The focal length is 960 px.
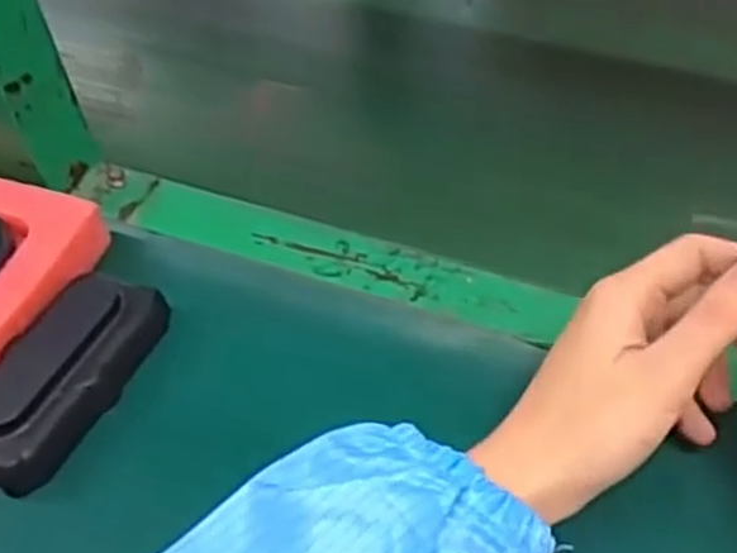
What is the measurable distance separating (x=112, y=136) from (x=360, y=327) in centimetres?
24.4

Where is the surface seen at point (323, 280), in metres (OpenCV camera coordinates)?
(-0.021, 0.002, 0.475)

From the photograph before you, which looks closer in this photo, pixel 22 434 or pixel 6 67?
pixel 22 434

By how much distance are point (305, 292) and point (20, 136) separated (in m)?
0.160

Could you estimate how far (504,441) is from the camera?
35.5 centimetres

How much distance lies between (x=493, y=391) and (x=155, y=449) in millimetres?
153

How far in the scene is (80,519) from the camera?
41.7cm

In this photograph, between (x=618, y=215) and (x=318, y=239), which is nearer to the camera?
(x=318, y=239)

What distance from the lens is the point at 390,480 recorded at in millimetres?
319

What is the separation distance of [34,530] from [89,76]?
31.0 centimetres

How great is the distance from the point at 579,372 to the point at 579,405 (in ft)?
0.042

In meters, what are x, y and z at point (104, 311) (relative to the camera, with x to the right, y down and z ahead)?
(-0.119, 0.016, 0.449)

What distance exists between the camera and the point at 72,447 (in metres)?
0.427

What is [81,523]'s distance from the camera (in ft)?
1.368

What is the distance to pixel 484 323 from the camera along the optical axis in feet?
1.465

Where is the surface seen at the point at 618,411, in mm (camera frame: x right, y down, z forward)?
(93, 50, 348)

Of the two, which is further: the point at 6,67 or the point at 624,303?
the point at 6,67

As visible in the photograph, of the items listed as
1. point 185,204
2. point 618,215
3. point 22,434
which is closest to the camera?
point 22,434

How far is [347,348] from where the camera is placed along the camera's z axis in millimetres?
460

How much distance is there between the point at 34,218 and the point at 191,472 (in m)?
0.148

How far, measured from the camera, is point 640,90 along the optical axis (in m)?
0.686

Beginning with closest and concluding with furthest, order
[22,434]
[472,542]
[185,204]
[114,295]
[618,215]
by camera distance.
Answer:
[472,542], [22,434], [114,295], [185,204], [618,215]

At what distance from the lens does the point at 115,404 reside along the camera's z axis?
442 millimetres
